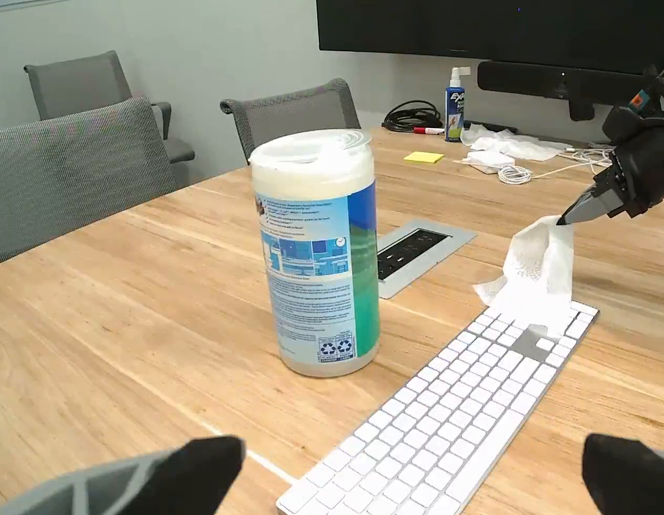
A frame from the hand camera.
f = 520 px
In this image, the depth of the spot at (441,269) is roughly 70 cm.
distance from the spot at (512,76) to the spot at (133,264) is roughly 99 cm
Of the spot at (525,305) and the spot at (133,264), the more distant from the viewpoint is the spot at (133,264).
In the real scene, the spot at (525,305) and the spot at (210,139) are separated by 207 cm, point to point.
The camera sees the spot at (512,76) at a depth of 125 cm.
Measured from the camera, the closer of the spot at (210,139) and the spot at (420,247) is the spot at (420,247).
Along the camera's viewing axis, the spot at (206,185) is 112 cm out.
